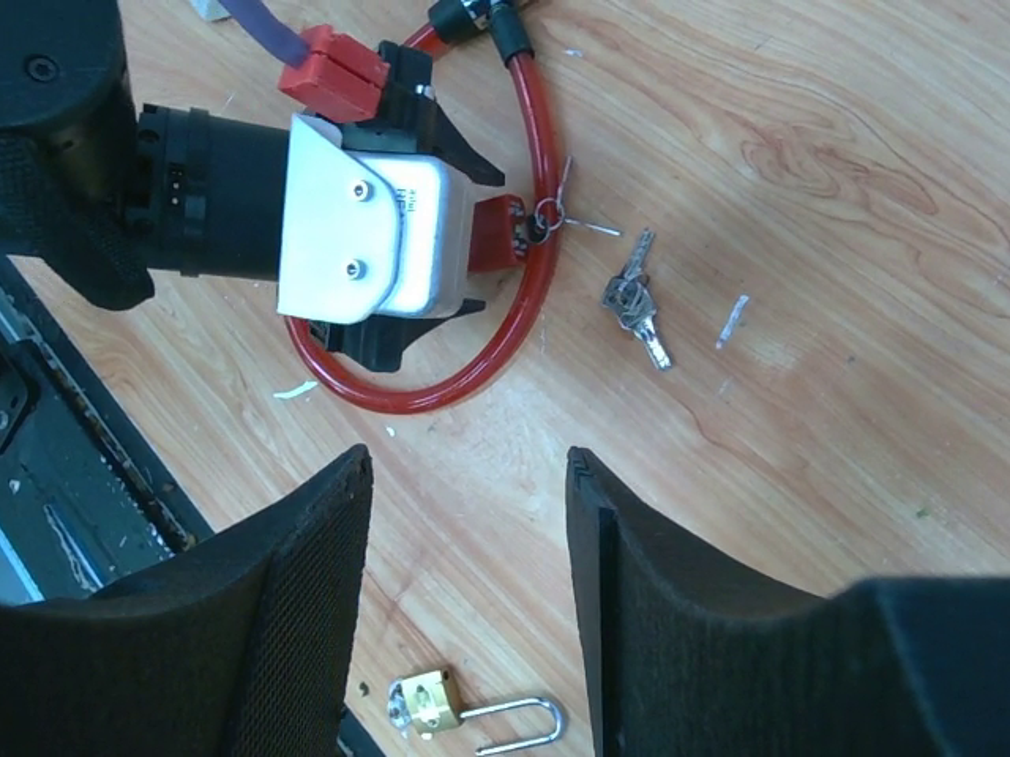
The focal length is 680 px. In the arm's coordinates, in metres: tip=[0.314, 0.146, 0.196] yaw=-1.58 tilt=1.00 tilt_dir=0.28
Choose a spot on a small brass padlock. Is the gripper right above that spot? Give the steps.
Small brass padlock: at (428, 713)
Spot straight below the gripper: (646, 443)
Offset right in the picture ≈ -0.113 m
Offset up in the picture ≈ -0.140 m
Picture right, in the arm's axes = (cos(yaw), sin(yaw)) = (cos(-1.58), sin(-1.58)) = (-0.009, -1.000)
Picture up, in the arm's axes = (-sin(yaw), cos(yaw)) = (1.000, -0.009)
Move = offset right · picture right + offset up · picture up = -0.113 · (-0.009, -1.000) + (-0.140) · (1.000, -0.009) = (-0.139, 0.114) m
New position = tip + move = (0.314, 0.146) + (-0.139, 0.114) = (0.175, 0.260) m
Distance to move = √((-0.139)² + 0.114²) = 0.180 m
Lined up (within 0.02 m)? 0.180 ≥ 0.02, so no
